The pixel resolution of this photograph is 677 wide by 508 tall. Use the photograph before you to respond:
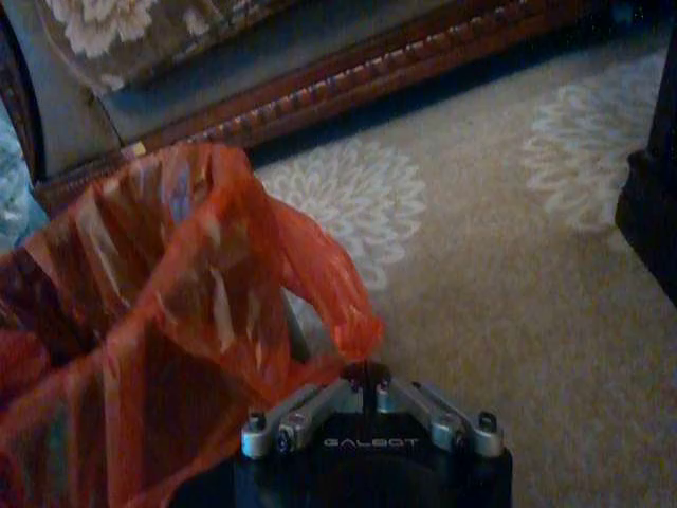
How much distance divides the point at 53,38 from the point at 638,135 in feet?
3.136

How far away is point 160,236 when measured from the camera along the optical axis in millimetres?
309

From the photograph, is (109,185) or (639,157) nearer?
(109,185)

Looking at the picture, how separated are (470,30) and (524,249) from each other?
0.348 metres

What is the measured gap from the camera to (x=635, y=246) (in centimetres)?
39.8

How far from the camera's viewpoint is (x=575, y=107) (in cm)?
59.5

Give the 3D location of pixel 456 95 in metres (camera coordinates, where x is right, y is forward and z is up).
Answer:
(0.252, 0.753, 0.271)

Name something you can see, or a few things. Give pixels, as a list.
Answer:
- garbage bag (160, 340)

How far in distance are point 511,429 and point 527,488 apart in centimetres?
4.3

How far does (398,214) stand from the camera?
0.586 m

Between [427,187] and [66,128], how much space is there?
30.32 inches

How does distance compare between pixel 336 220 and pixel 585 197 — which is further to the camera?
pixel 336 220

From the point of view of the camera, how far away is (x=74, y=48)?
590 millimetres

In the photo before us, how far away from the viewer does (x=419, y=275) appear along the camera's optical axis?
49.0 cm

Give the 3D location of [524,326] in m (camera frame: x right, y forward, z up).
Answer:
(0.210, 0.393, -0.057)

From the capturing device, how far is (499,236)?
0.483m

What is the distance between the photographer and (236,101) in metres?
0.713

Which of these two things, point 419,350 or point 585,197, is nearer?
point 419,350
